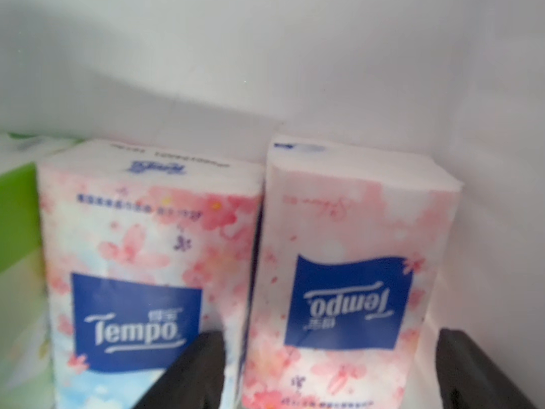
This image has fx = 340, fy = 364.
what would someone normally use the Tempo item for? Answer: wiping hands or blowing your nose
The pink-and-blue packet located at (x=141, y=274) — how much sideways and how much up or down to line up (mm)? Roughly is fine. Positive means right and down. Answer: (-46, -28)
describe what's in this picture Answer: Two floral pink and white Tempo tissue packs with dark blue labels, the right one upside down, stand side by side against a white surface next to a partly visible green item, with dark gripper fingertips at the bottom.
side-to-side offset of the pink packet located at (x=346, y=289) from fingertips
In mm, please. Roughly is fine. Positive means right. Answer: 4
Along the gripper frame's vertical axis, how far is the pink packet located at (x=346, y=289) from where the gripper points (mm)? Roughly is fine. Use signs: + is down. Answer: -20
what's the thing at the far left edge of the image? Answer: It's a green packet or box, only partly in view.
